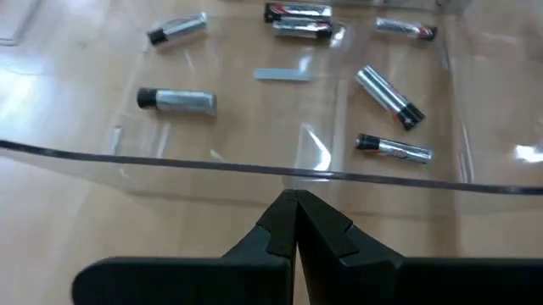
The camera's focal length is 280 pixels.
For this image, determine the depth of the slim silvery cylindrical battery seen at (x=197, y=102). -> ~19.1 cm
To grasp the slim silvery cylindrical battery seen at (x=197, y=102), what opening width is needed? -> ~1.5 cm
How long do you think the slim silvery cylindrical battery seen at (x=197, y=102) is? -> ~5.6 cm
